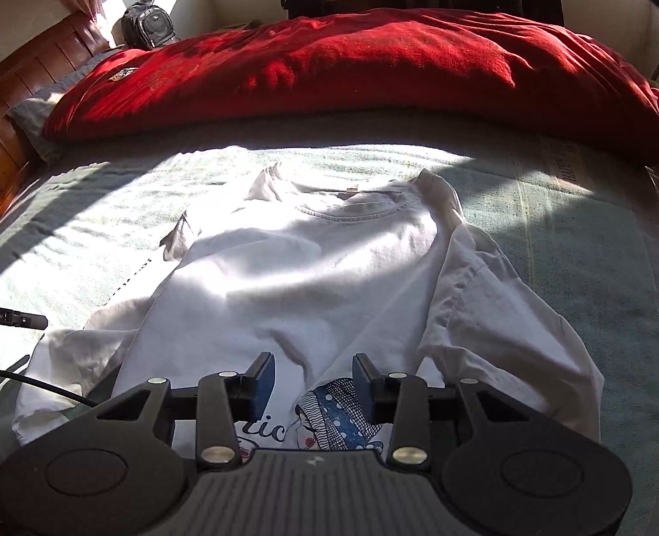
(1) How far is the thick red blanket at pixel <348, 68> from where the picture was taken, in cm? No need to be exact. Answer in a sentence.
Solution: The thick red blanket at pixel <348, 68> lies at roughly 46 cm from the camera.
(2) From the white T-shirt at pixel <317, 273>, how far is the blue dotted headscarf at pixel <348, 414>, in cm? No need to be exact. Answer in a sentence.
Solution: distance from the white T-shirt at pixel <317, 273> to the blue dotted headscarf at pixel <348, 414> is roughly 15 cm
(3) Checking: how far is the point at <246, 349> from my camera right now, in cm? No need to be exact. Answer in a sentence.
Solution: The camera is separated from the point at <246, 349> by 27 cm.
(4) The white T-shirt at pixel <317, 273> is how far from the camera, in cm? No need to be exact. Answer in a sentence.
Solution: Looking through the camera, the white T-shirt at pixel <317, 273> is about 32 cm away.
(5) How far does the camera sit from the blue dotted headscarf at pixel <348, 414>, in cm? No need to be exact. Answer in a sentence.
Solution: Seen from the camera, the blue dotted headscarf at pixel <348, 414> lies at a depth of 20 cm.
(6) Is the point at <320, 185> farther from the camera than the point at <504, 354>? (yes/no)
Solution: yes
